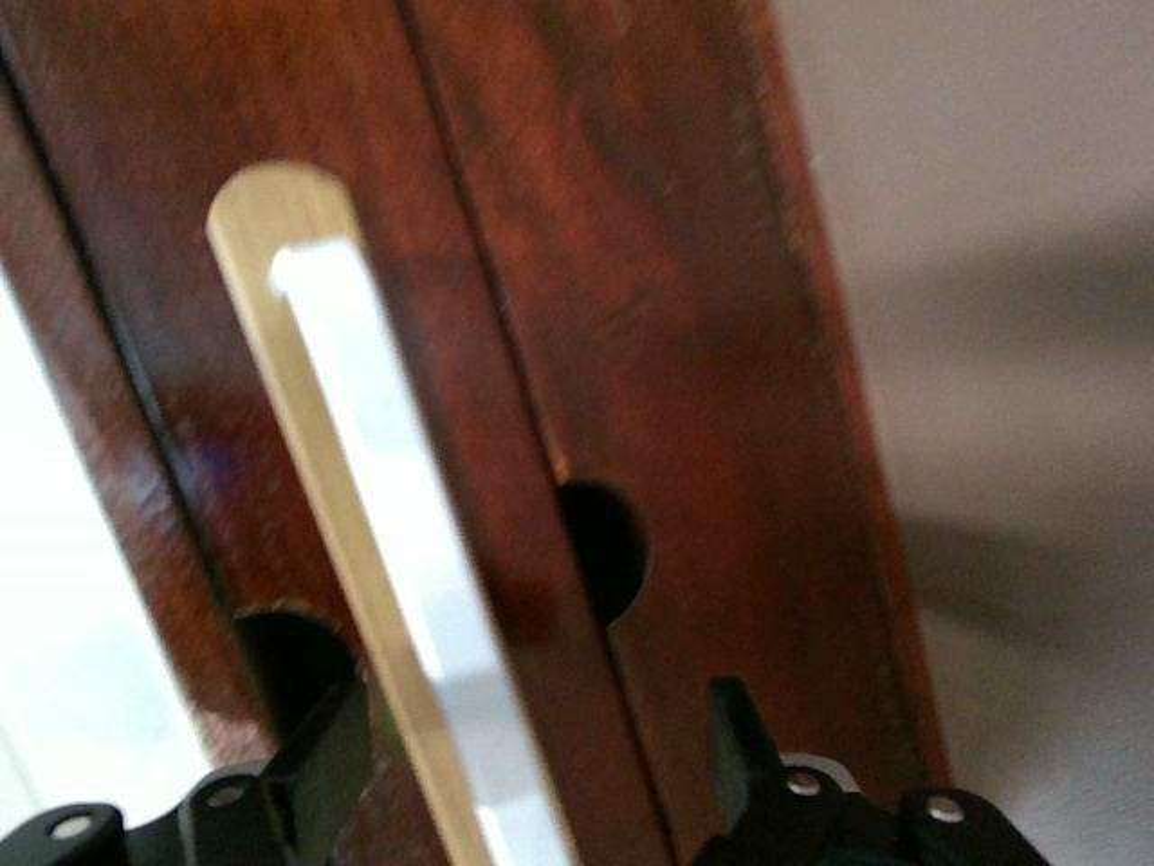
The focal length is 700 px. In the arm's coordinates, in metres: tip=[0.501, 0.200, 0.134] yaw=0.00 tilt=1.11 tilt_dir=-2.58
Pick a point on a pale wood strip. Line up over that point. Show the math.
Pale wood strip: pixel (345, 524)
Spot straight below the gripper: (920, 466)
Offset right in the picture ≈ -0.034 m
Offset up in the picture ≈ 0.032 m, after correcting for the viewing angle (in raw pixels, the point is below the landing spot)
Picture right, in the arm's axes = (cos(yaw), sin(yaw)) = (cos(0.00), sin(0.00)) = (1.000, 0.000)
Picture up, in the arm's axes = (-sin(yaw), cos(yaw)) = (0.000, 1.000)
Move = offset right × picture right + offset up × picture up = -0.034 × (1.000, 0.000) + 0.032 × (0.000, 1.000) = (-0.034, 0.032) m
Target = tip + move = (0.501, 0.200) + (-0.034, 0.032) = (0.467, 0.232) m
Distance to move = √((-0.034)² + 0.032²) = 0.047 m
Lined up before moving (within 0.02 m)? 0.047 ≥ 0.02, so no
